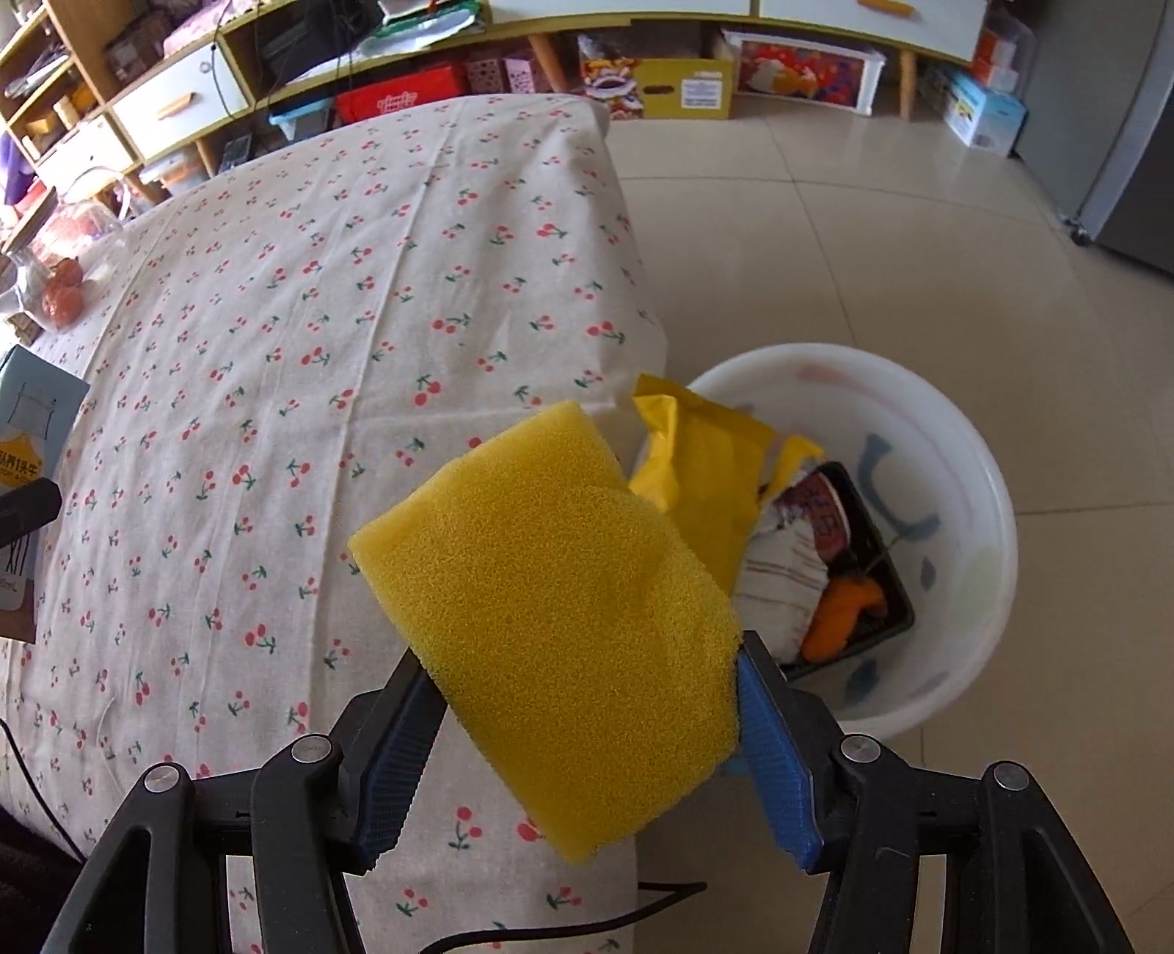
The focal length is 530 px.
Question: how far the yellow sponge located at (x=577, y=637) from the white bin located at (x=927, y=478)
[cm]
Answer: 24.6 centimeters

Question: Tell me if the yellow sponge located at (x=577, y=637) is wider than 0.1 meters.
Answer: No

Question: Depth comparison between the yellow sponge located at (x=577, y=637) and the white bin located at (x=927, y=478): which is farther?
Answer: The white bin

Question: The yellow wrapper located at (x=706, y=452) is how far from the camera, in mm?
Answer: 204 millimeters

